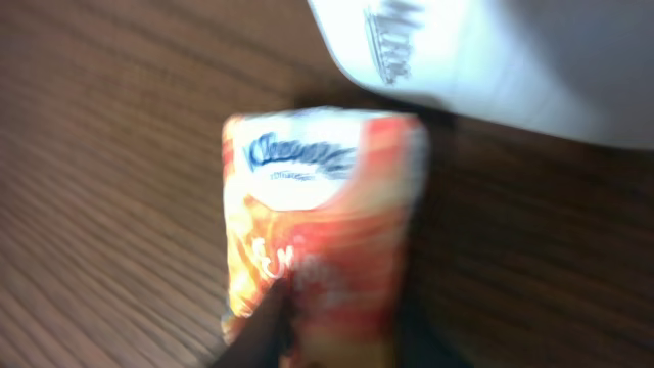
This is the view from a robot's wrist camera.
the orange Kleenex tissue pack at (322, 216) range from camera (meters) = 0.08
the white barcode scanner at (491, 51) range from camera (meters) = 0.07
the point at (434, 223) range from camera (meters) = 0.10
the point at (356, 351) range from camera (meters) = 0.07
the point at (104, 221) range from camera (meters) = 0.15
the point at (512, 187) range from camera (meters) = 0.09
